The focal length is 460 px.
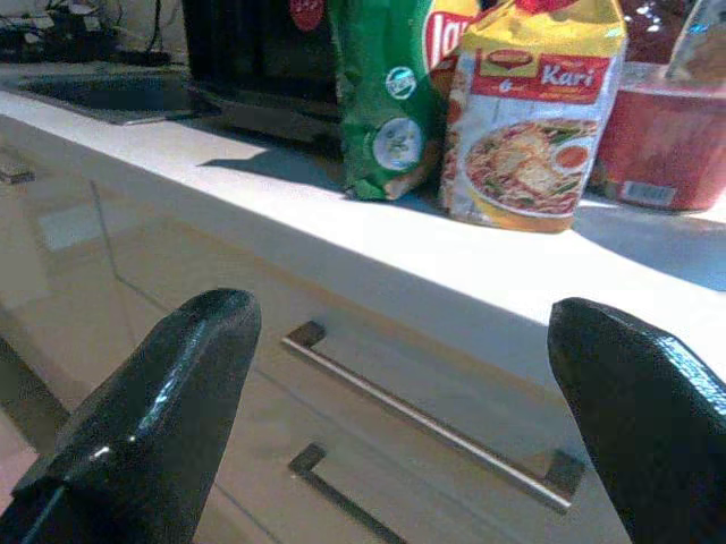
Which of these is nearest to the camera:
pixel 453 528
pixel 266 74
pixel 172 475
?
pixel 172 475

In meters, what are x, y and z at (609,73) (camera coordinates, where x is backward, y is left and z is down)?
(-0.243, -0.127, -0.104)

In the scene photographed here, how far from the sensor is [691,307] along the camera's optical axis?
223 millimetres

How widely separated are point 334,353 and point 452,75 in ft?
0.66

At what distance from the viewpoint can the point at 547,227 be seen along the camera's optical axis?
0.29 metres

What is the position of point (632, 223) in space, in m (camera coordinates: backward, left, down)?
(-0.318, -0.183, -0.033)

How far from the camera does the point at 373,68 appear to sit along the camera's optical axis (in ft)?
0.93

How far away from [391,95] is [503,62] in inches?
2.77

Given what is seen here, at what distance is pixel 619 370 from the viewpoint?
0.08m

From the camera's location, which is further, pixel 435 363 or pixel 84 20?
pixel 84 20

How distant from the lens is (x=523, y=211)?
286 mm

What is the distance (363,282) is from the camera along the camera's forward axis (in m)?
0.26

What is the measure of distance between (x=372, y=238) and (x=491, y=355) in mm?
96

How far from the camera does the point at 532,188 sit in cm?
27.7

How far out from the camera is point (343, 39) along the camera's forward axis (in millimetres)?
287

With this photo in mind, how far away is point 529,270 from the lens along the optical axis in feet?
0.81

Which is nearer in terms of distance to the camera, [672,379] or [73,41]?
[672,379]

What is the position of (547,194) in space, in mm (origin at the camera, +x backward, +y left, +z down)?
(-278, -108, -46)

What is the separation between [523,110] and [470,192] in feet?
0.18

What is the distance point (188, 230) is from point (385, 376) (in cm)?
20.6

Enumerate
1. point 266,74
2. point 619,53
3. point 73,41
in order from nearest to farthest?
1. point 619,53
2. point 266,74
3. point 73,41

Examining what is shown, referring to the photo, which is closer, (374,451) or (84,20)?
(374,451)
